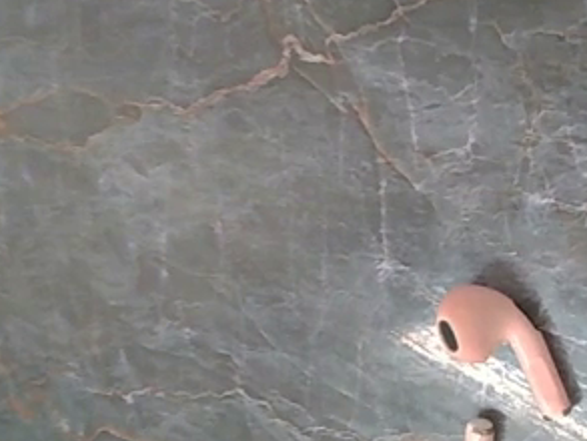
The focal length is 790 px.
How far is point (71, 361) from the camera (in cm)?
25.4
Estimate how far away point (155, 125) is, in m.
0.21
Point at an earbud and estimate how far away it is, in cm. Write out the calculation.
Pixel: (481, 317)
Endpoints: (441, 303), (559, 375)
Size in pixels = sqrt((559 - 441)^2 + (375 - 303)^2) = 138 px
Real size: about 2.7 cm
Distance = focal length * real size / size in pixels = 790 * 2.7 / 138 = 15.5 cm
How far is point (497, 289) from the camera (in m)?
0.16
